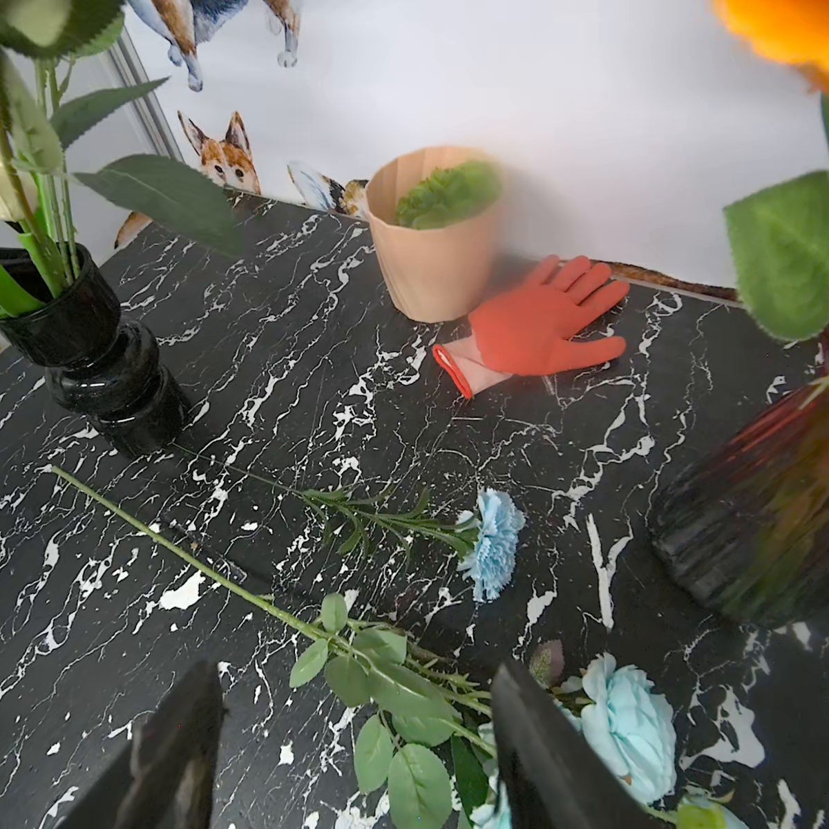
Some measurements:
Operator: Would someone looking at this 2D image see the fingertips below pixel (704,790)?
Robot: nope
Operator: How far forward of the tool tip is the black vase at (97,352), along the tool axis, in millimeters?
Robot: 313 mm
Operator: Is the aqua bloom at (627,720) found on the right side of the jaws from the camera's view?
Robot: yep
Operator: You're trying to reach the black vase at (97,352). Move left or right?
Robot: left
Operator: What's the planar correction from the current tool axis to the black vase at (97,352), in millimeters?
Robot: left: 225 mm, then down: 41 mm
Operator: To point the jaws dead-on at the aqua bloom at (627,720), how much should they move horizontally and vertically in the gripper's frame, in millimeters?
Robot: right: 145 mm, then down: 159 mm
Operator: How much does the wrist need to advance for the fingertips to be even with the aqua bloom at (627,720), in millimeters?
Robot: 95 mm
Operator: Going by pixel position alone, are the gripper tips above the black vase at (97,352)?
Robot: nope
